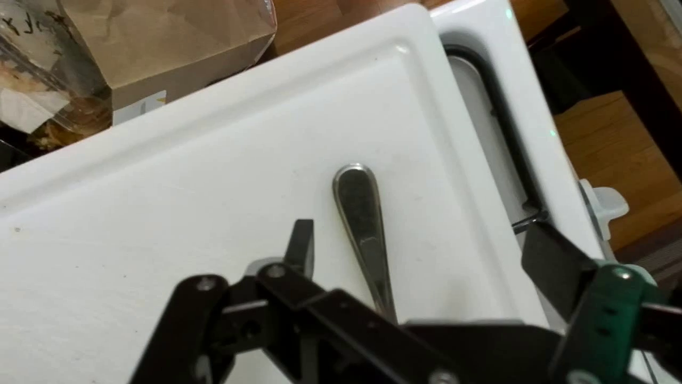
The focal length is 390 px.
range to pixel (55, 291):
19.8 centimeters
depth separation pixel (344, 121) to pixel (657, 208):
85.2 centimeters
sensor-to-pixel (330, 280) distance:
20.0 centimeters
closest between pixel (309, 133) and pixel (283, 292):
Pixel (283, 292)
